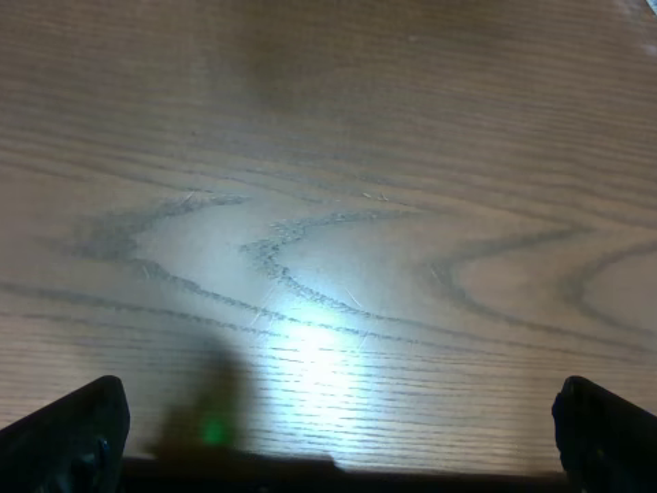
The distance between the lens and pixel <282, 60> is 0.244 m.
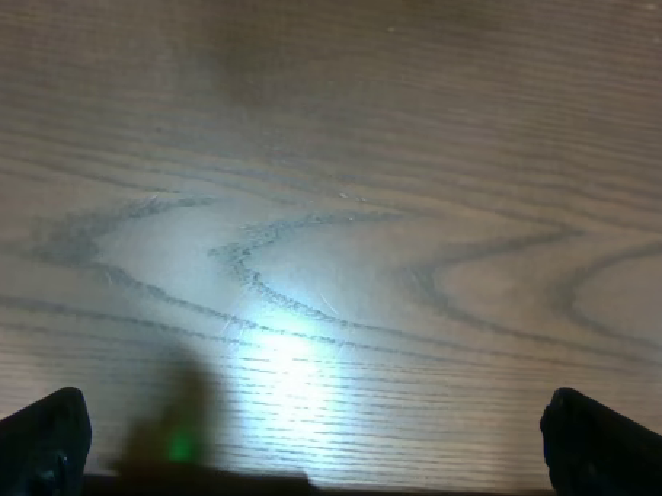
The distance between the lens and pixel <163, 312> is 0.274 m.
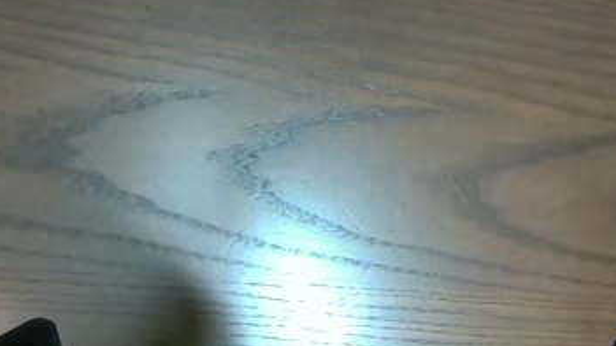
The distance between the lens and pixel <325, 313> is 0.305 m.
